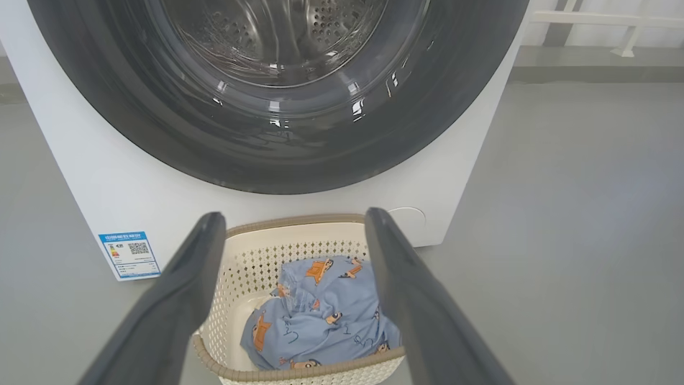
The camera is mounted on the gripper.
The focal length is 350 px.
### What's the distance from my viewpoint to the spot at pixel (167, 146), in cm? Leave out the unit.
37.7

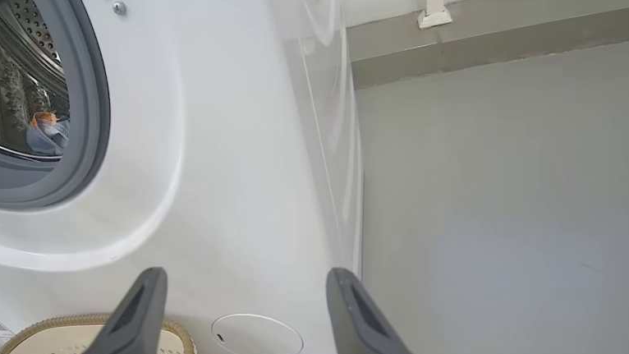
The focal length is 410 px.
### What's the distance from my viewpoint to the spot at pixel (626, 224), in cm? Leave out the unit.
56.5

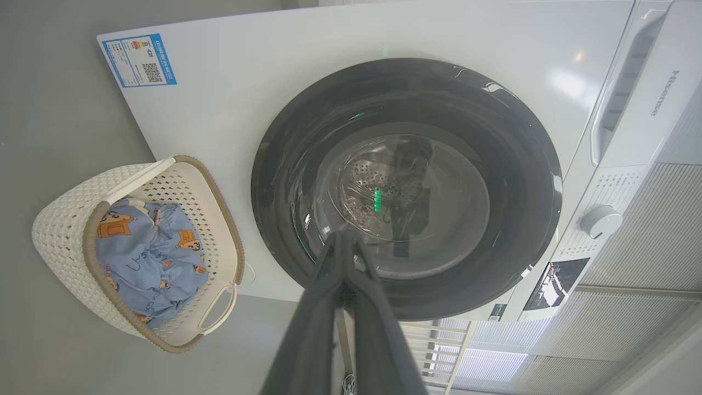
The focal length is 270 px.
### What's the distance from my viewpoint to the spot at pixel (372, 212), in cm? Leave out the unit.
52.0

